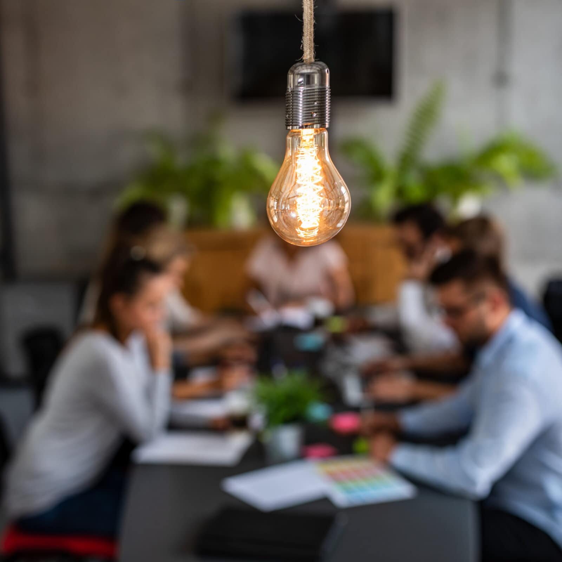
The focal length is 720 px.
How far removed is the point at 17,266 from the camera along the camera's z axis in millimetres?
6652

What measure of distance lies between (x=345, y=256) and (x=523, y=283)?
5.73 feet

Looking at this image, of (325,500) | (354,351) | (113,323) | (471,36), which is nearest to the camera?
(325,500)

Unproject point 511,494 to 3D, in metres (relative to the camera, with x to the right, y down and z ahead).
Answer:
(0.74, 0.68, 2.31)

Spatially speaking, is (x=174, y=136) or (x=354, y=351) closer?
(x=354, y=351)

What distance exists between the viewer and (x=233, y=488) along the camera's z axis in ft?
7.25

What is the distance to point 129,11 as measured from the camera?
20.9 feet

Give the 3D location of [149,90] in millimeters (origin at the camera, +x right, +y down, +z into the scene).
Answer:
(-1181, -1711, 6473)

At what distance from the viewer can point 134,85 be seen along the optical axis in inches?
254

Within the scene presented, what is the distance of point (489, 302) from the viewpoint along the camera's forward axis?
2.42 meters

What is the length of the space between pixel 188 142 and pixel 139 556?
5.09 meters

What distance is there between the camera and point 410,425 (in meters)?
2.69

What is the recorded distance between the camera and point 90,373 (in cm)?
262

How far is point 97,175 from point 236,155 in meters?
1.29

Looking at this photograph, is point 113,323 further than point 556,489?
Yes

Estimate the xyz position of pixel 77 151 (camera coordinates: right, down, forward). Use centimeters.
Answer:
(-186, -118, 656)

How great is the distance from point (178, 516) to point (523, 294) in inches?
74.8

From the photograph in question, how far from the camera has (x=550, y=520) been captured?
221cm

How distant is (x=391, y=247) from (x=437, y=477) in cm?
387

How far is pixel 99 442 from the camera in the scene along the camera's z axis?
8.91ft

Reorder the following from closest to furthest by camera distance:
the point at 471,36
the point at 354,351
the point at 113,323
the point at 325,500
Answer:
the point at 325,500 < the point at 113,323 < the point at 354,351 < the point at 471,36

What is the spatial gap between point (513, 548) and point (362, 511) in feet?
1.67
